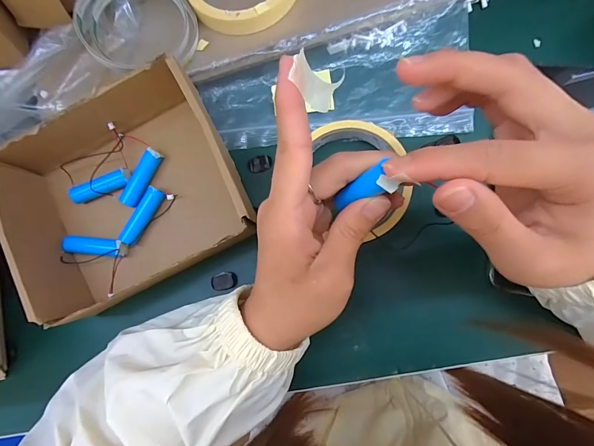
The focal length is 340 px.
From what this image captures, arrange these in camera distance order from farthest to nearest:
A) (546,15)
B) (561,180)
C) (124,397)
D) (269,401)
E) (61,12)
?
(546,15) > (61,12) > (269,401) > (124,397) > (561,180)

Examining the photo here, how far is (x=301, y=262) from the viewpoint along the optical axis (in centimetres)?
17.4

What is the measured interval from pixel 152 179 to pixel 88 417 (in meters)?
0.174

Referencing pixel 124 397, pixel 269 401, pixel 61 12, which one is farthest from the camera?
pixel 61 12

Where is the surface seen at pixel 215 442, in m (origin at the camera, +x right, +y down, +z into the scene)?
(-0.047, 0.124, 0.193)

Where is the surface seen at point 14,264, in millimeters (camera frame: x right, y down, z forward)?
(-198, 29, 228)

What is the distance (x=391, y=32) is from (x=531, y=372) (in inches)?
15.19

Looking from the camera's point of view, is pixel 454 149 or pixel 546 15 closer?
pixel 454 149

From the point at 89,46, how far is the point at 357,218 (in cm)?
24.2

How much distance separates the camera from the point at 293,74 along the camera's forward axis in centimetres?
15.1

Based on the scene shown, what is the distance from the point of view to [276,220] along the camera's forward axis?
6.62 inches

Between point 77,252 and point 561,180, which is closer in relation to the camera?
point 561,180

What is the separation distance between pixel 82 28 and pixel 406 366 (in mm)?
353

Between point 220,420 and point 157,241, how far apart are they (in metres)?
0.146

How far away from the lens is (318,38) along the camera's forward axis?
27.6 cm

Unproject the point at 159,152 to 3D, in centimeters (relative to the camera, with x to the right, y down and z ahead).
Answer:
(-11.8, -6.1, 28.5)

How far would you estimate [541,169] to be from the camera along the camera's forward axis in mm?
140

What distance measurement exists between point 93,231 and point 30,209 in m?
0.053

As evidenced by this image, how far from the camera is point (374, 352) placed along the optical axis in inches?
10.19

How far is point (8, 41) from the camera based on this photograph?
0.854 feet

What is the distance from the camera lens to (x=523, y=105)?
0.484 feet

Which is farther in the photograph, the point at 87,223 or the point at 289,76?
the point at 87,223

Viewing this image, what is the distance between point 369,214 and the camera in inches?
7.17
